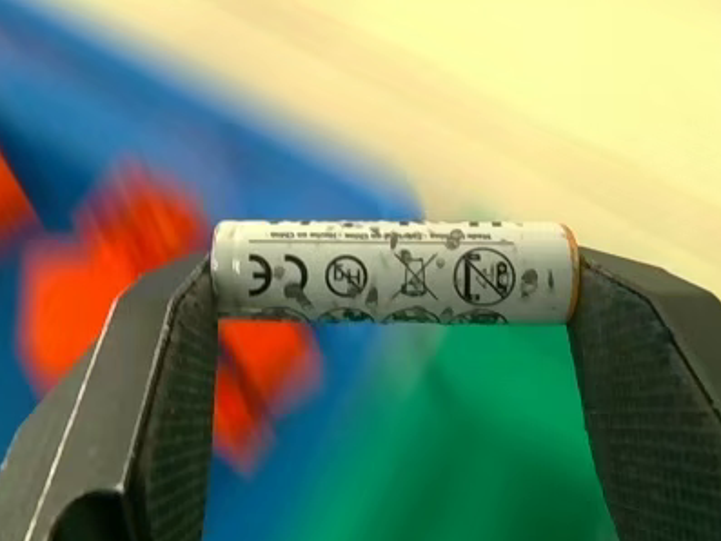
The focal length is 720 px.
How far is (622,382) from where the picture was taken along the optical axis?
0.274 ft

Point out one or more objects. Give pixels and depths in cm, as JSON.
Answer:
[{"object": "battery", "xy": [393, 273], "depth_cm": 9.4}]

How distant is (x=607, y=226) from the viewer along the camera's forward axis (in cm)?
24.9

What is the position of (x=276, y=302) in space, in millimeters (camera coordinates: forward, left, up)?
(93, 11, -4)

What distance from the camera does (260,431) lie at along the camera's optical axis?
0.180m

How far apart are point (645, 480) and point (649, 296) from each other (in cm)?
1.9

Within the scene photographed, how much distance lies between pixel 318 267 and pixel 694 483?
47 millimetres

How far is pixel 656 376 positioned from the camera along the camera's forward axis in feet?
0.249

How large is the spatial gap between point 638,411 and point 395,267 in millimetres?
32

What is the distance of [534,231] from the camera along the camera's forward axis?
9.5cm

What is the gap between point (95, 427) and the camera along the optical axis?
0.204ft

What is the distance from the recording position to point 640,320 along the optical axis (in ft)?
0.261

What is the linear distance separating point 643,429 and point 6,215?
19.1 cm

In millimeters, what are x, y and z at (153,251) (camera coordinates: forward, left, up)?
(205, 60, 6)

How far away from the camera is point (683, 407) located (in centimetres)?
7.1
